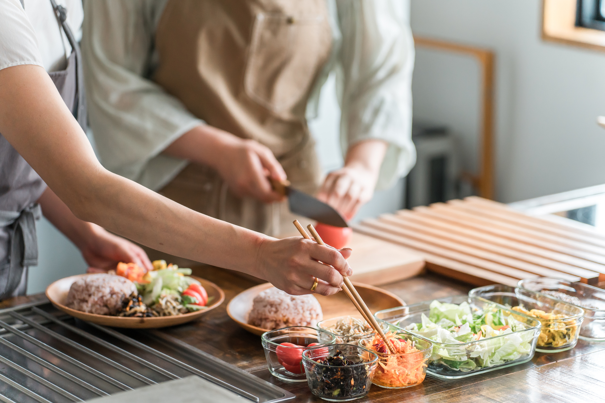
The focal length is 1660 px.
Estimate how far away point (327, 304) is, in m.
2.086
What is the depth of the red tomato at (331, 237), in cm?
225.1
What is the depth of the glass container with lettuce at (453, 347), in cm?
187.9
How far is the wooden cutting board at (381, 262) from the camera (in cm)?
223.1
